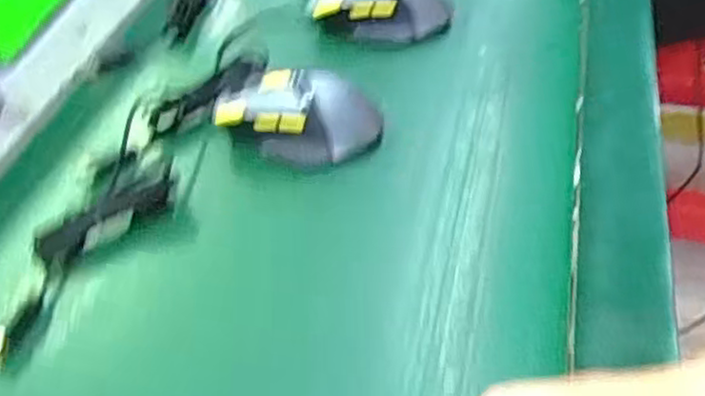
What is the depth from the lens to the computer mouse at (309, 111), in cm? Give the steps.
Opposite edges: (213, 120), (383, 120)
True span parallel to the image plane ≈ 11.8 cm
Apparent span = 383 - 213 = 170 px
Focal length ≈ 720 px
Depth = focal length * true span / apparent span = 720 * 11.8 / 170 = 50.0 cm
